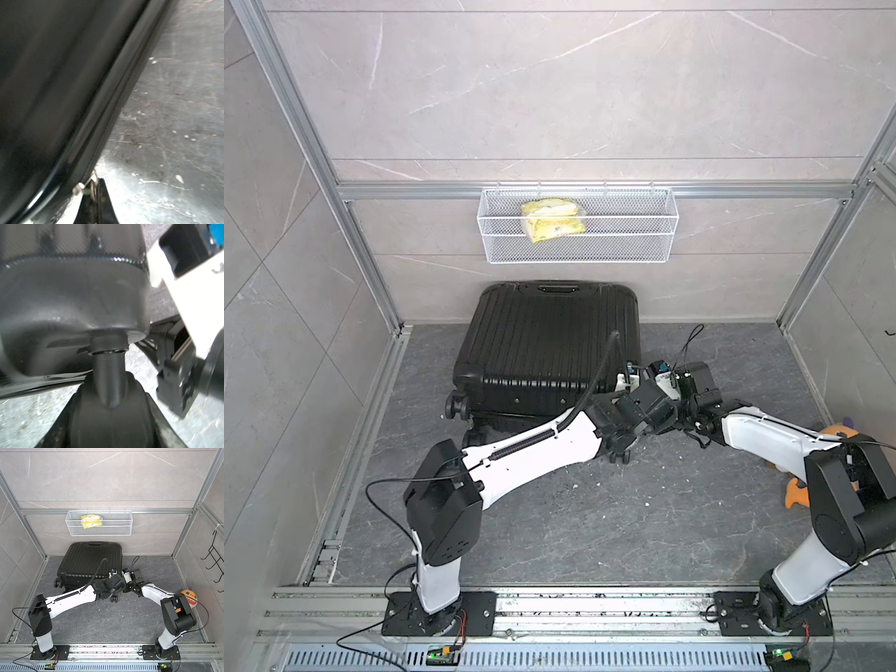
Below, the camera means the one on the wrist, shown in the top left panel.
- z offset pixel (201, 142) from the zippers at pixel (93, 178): 6.6cm
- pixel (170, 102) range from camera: 17.3cm
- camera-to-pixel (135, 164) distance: 16.1cm
